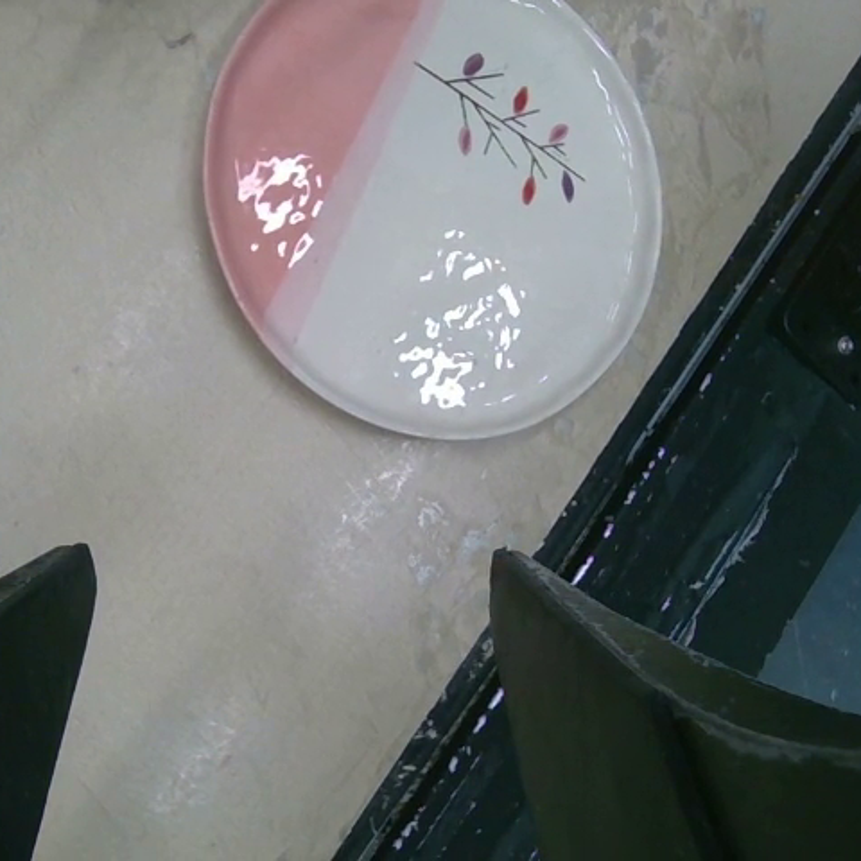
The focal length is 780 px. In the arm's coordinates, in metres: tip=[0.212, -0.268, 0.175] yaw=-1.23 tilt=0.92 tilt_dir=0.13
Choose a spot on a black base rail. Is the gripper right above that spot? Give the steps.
Black base rail: pixel (705, 447)
Where the gripper would land: (196, 515)
Gap right in the picture ≈ 0.245 m
Gap up in the picture ≈ 0.031 m
Picture right, in the arm's axes = (cos(yaw), sin(yaw)) = (cos(-1.23), sin(-1.23)) = (0.334, -0.942)
Picture up, in the arm's axes = (-sin(yaw), cos(yaw)) = (0.942, 0.334)
Move = gap right × picture right + gap up × picture up = 0.245 × (0.334, -0.942) + 0.031 × (0.942, 0.334) = (0.111, -0.220) m
Target = tip + move = (0.212, -0.268) + (0.111, -0.220) = (0.323, -0.488) m
Length of the move = √(0.111² + (-0.220)²) = 0.246 m
Lined up (within 0.02 m)? 0.246 ≥ 0.02, so no
